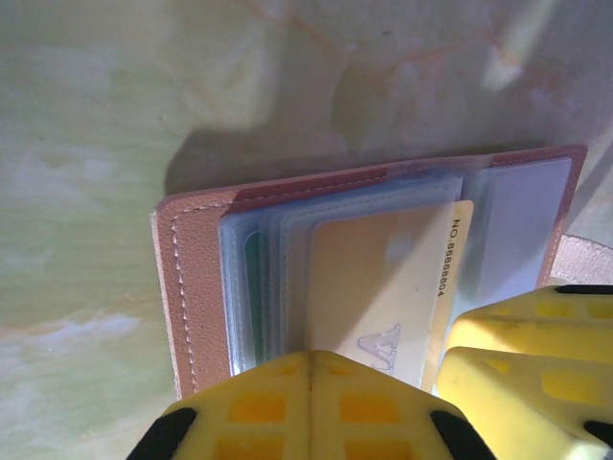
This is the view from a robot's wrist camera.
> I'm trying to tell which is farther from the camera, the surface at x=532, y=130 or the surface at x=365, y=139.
the surface at x=532, y=130
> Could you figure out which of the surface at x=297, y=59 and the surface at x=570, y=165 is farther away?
the surface at x=570, y=165
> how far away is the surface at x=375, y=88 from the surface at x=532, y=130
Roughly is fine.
~79 millimetres
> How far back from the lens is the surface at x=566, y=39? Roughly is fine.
~128 millimetres
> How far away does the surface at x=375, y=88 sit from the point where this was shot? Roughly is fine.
~92 millimetres
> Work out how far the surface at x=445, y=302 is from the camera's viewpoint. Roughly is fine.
~117 millimetres
